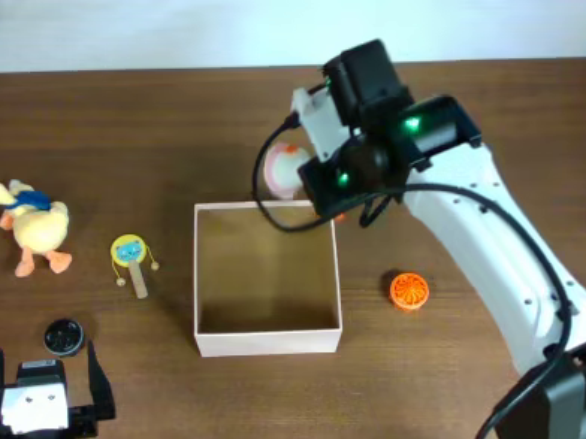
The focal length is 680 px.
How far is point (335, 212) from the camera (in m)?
0.719
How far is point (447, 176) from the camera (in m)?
0.526
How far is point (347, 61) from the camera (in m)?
0.605
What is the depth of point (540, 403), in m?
0.455
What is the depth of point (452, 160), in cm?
53.3
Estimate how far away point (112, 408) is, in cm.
74.6
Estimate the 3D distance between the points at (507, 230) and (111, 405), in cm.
45.5
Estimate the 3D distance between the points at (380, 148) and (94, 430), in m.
0.430
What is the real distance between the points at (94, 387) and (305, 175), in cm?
31.3
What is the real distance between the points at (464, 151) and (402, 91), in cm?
10.3
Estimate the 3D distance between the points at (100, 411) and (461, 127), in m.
0.476
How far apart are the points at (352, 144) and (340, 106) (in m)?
0.046
